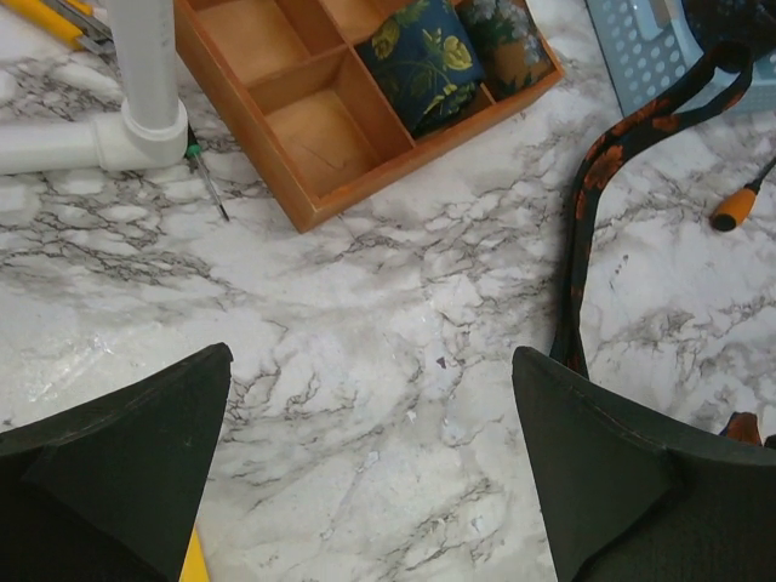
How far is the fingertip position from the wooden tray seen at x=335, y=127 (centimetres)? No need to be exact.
My estimate: 26 centimetres.
